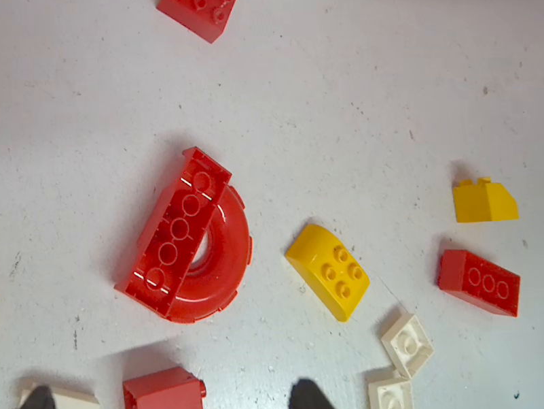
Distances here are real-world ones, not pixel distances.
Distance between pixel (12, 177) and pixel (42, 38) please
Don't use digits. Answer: nine centimetres
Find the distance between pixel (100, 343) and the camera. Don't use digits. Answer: twenty-seven centimetres
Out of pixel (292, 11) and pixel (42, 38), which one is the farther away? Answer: pixel (292, 11)
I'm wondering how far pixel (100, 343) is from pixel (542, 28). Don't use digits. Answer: fifty-three centimetres
